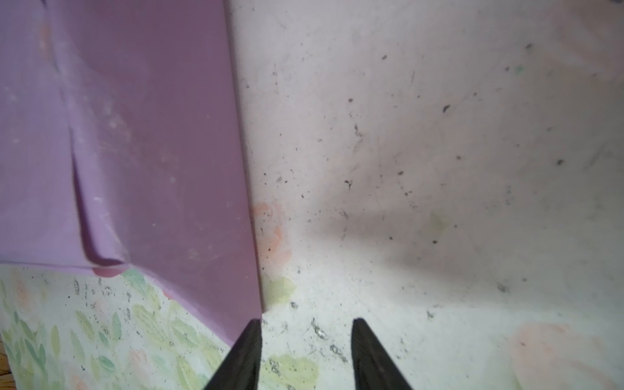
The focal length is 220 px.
Estimate depth: the surface at [355, 174]. I need it in cm. Reply in plain English.
Answer:
The distance from the camera to the surface at [355, 174] comes out to 11.9 cm.
What's the range from the camera to the surface at [294, 265]? I need it in cm. Reply in plain English.
Answer:
The range from the camera to the surface at [294, 265] is 14.2 cm.
What depth does the camera see the surface at [282, 317] at? I need it in cm. Reply in plain English.
Answer:
The surface at [282, 317] is at a depth of 15.2 cm.
In this image, is the surface at [187, 284] over 14 cm away from the camera?
Answer:
no
Judging by depth only, is the surface at [344, 244] nearer to the viewer than the surface at [468, 140]?
Answer:
no
